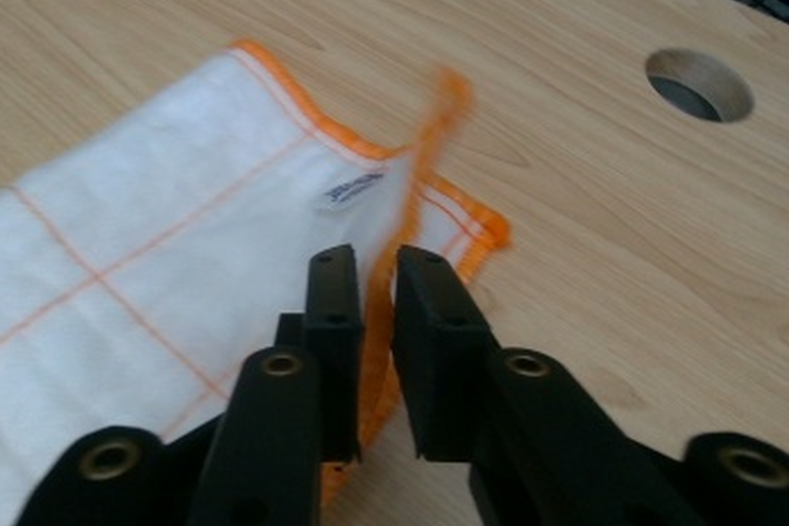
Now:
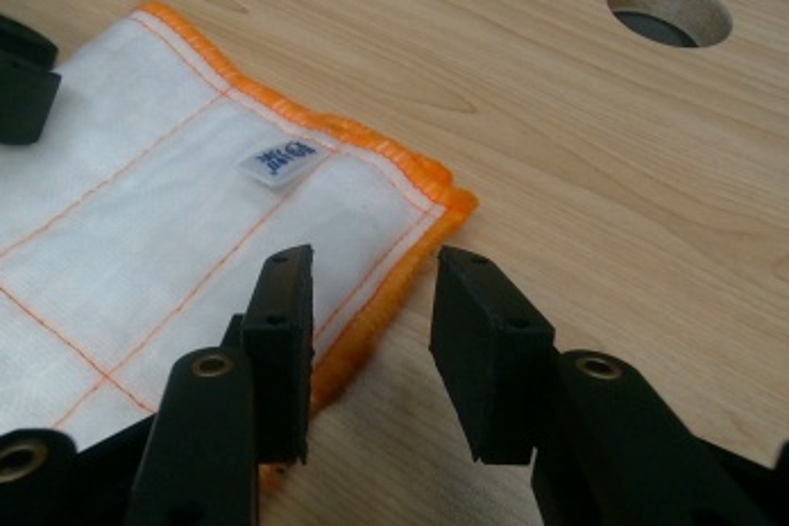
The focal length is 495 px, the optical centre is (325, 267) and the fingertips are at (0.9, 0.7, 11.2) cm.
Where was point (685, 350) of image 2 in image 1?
[703, 399]
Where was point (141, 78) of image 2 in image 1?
[239, 113]
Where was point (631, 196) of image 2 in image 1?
[662, 257]
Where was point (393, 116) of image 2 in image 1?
[456, 164]
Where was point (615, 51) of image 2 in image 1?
[651, 119]
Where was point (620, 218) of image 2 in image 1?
[651, 277]
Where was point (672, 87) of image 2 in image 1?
[699, 158]
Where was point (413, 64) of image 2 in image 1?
[474, 115]
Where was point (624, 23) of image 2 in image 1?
[659, 93]
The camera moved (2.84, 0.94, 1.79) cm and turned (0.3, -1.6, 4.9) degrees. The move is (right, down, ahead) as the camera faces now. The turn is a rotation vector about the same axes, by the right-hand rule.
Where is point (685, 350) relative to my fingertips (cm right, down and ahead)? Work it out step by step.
Same point in image 1: (703, 399)
Lens distortion: small
Without the rotation = (703, 399) rotated by (-0.3, 1.6, -4.9) degrees = (736, 371)
Shift in x = 736 - 685 = 51 px
Pixels from centre = 736 - 325 = 411 px
Depth = (focal length · move right - pixels from centre · move ahead) / shift = (495 · 2.84 - 411 · 1.79) / 51 = (1405.8 - 735.69) / 51 = 670.11 / 51 = 13.1 cm
Right of the camera = (x - centre x) · depth / focal length = (685 - 325) · 13.1 / 495 = 9.5 cm
Down from the camera = (y - centre y) · depth / focal length = (350 - 267) · 13.1 / 495 = 2.2 cm
Offset = (right, down, depth) - fingertips = (9.5, 2.2, 13.1) - (0.9, 0.7, 11.2) = (8.6, 1.5, 1.9) cm
Between the fingers? no
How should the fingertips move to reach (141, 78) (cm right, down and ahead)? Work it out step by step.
Same point in image 1: (239, 113)
Lens distortion: small
Without the rotation = (239, 113) rotated by (-0.3, 1.6, -4.9) degrees = (241, 124)
Shift in x = 241 - 141 = 100 px
Pixels from centre = 241 - 325 = -84 px
Depth = (focal length · move right - pixels from centre · move ahead) / shift = (495 · 2.84 - (-84) · 1.79) / 100 = (1405.8 - (-150.36)) / 100 = 1556.16 / 100 = 15.6 cm
Right of the camera = (x - centre x) · depth / focal length = (141 - 325) · 15.6 / 495 = -5.8 cm
Down from the camera = (y - centre y) · depth / focal length = (78 - 267) · 15.6 / 495 = -6.0 cm
Offset = (right, down, depth) - fingertips = (-5.8, -6.0, 15.6) - (0.9, 0.7, 11.2) = (-6.7, -6.7, 4.4) cm
Between the fingers? no
